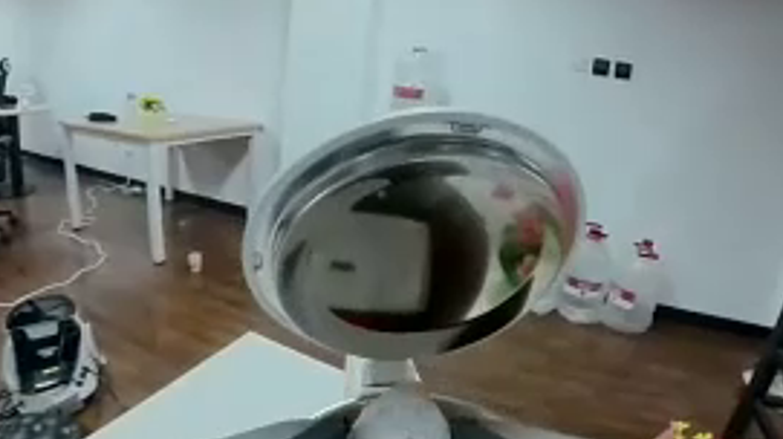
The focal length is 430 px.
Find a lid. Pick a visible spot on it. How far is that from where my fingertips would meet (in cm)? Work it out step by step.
Where the fingertips would meet: pixel (365, 417), depth ≈ 10.7 cm
Lid: pixel (411, 238), depth ≈ 15.1 cm
Ahead = object depth - fingertip depth = 15.1 - 10.7 = 4.4 cm
Right of the fingertips ≈ 1.4 cm
Down from the fingertips ≈ -4.4 cm
Straight-line distance = √(ahead² + right² + down²) = √(4.4² + 1.4² + (-4.4)²) = 6.4 cm
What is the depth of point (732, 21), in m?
1.79
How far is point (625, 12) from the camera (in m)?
2.00
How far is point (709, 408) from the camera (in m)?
1.56
